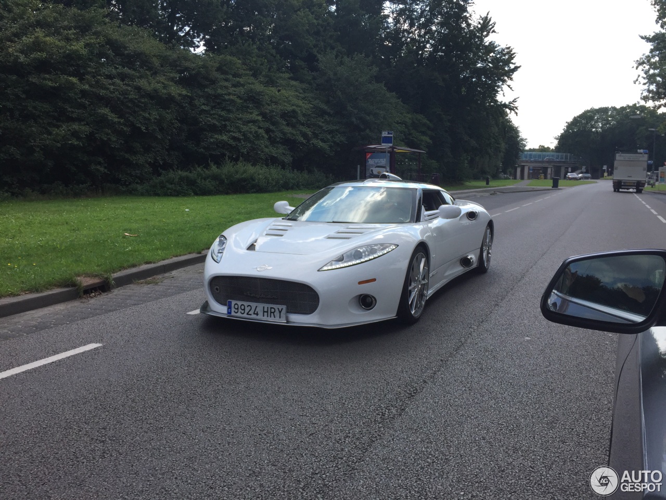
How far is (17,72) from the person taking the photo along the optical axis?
2106cm

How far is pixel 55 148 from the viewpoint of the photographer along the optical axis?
20938 millimetres

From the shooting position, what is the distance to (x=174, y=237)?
10.7 m

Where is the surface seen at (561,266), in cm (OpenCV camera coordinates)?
(77, 6, 192)

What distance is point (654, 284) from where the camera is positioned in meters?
1.67

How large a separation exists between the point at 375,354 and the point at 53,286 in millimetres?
4253

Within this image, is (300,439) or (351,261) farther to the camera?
(351,261)

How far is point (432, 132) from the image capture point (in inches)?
1815

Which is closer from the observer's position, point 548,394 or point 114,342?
point 548,394

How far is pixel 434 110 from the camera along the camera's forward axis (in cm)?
4666

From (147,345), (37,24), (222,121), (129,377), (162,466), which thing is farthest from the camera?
(222,121)

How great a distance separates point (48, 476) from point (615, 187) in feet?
168

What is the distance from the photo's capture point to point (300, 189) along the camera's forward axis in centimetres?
2891

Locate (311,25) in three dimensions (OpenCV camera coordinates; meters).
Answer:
(-1.61, -17.12, 43.28)

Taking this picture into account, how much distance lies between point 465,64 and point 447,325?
44.8 m

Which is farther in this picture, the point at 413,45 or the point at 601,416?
the point at 413,45

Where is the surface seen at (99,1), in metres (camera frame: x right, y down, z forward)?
(-12.16, -12.94, 29.56)

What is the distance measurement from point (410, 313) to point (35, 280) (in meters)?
4.46

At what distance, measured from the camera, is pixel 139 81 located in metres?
24.6

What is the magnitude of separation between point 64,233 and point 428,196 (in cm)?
744

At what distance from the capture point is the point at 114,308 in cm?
635

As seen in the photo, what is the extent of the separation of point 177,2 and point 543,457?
131 ft

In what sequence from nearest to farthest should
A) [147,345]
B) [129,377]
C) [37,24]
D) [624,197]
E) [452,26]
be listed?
[129,377] → [147,345] → [37,24] → [624,197] → [452,26]
